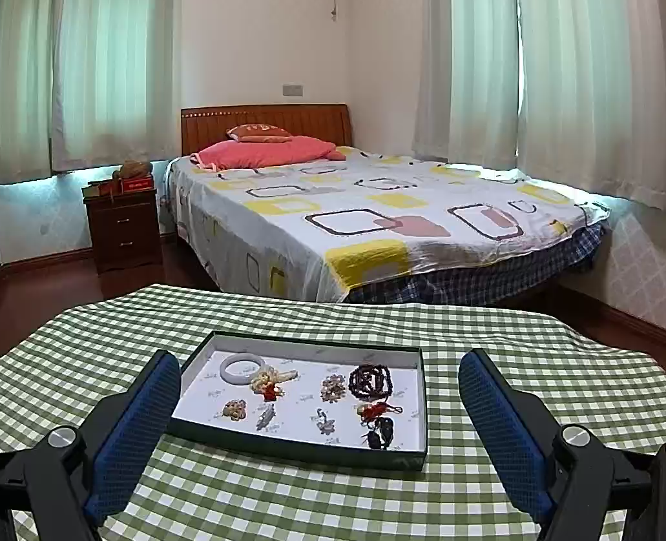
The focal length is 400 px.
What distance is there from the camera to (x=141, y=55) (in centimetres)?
212.4

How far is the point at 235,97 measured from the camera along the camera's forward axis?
2.668 meters

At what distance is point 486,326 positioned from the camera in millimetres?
728

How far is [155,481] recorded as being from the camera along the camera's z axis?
1.218 feet

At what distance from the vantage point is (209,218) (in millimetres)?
1594

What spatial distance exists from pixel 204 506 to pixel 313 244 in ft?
2.161

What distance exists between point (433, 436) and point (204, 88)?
2.753 metres

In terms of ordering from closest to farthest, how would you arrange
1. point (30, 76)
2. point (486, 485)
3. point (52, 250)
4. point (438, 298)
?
point (486, 485) < point (438, 298) < point (30, 76) < point (52, 250)

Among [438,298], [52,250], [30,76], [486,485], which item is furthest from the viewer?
[52,250]

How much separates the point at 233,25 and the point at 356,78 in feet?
3.508

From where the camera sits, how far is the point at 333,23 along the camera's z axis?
2.830 meters

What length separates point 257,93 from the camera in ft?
9.009

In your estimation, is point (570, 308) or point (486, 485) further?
point (570, 308)

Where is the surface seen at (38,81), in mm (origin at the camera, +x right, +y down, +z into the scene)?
(-1840, -1163, 1772)

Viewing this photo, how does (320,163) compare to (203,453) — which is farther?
(320,163)

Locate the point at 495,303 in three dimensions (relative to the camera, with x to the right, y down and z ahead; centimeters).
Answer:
(52.9, 11.2, 122.6)

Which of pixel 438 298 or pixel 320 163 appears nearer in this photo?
pixel 438 298

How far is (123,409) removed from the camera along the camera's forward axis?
83 millimetres

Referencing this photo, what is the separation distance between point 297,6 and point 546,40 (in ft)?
6.594

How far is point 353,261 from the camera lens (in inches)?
34.76

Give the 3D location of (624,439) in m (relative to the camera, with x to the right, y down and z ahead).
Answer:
(0.394, 0.234, 0.394)

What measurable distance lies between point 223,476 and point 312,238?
2.128 ft

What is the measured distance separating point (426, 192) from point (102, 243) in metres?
1.873
